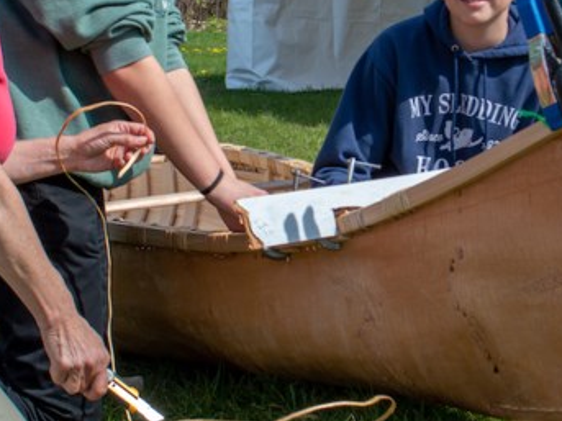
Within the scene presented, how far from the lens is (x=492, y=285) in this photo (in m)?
2.86

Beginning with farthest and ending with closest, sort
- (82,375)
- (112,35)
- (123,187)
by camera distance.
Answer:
(123,187)
(112,35)
(82,375)

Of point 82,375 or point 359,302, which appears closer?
point 82,375

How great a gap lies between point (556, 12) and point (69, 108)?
3.85 ft

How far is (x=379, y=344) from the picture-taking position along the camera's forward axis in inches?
123

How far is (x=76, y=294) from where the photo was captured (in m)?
3.17

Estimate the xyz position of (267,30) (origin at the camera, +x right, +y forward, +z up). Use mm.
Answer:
(-99, 10448, 1362)

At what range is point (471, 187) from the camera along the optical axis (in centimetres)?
282

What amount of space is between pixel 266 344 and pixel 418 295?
0.53 meters

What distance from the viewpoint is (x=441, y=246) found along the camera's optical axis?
292cm

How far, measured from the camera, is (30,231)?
95.7 inches

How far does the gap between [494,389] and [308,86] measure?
771cm

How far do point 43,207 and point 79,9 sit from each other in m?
0.45

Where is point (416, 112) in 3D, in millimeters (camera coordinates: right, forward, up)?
(357, 3633, 258)

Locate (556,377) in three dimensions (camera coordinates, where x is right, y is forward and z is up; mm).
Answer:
(562, 2846, -341)

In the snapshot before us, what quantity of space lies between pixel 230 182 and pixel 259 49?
7186mm

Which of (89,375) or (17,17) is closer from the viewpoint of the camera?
(89,375)

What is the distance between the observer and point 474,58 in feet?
11.8

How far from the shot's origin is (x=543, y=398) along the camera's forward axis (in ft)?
9.49

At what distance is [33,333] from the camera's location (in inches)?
121

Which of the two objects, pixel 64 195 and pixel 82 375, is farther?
pixel 64 195

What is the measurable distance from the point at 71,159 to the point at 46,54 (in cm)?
35

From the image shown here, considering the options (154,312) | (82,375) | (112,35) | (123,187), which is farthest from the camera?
(123,187)
